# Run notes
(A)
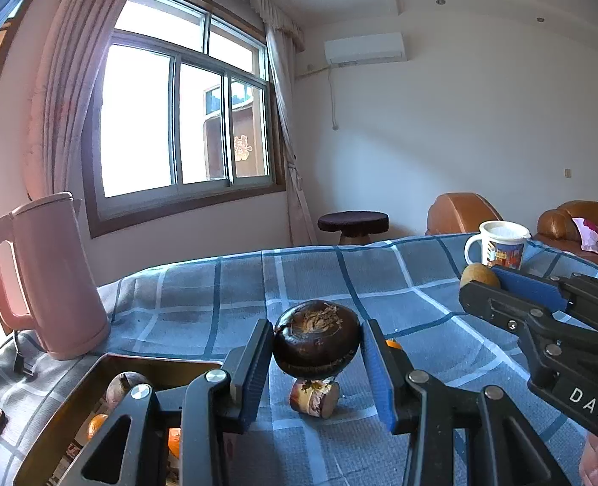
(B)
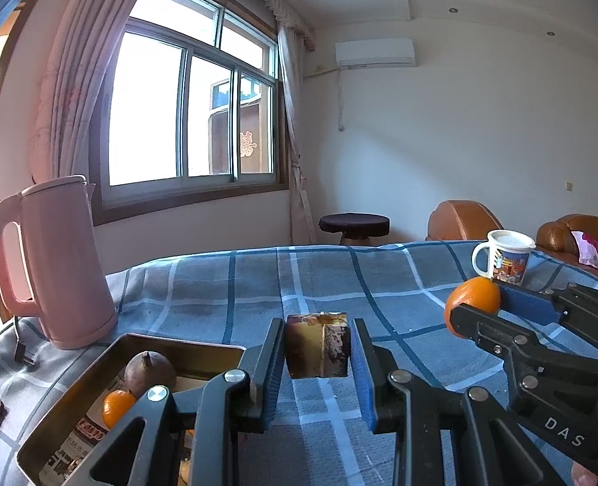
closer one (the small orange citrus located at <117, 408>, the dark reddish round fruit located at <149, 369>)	The small orange citrus
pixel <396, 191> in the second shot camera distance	240.5 cm
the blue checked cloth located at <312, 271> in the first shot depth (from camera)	41.5 cm
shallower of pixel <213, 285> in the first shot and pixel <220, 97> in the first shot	Pixel <213, 285> in the first shot
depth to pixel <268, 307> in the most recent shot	35.7 cm
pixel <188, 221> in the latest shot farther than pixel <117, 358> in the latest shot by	118.3 cm
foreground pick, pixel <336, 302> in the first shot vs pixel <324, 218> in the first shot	Pixel <336, 302> in the first shot
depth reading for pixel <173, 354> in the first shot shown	27.1 cm
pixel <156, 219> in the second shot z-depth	117.1 cm
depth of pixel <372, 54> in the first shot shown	195.5 cm
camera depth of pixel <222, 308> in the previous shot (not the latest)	36.2 cm
